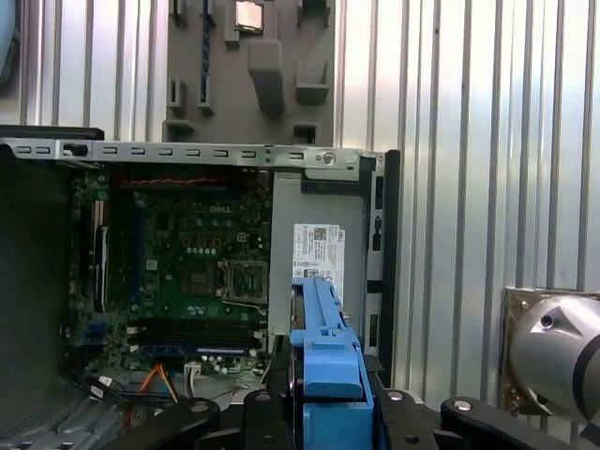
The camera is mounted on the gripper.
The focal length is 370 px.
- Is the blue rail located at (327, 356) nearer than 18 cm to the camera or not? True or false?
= true
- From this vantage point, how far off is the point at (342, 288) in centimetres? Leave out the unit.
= 30.9
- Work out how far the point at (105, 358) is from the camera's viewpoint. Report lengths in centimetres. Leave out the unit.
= 44.7
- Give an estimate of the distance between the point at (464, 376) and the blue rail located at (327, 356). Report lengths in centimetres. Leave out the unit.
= 43.0
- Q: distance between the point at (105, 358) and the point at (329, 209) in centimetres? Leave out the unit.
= 34.0
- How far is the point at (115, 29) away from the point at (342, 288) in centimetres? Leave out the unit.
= 43.3
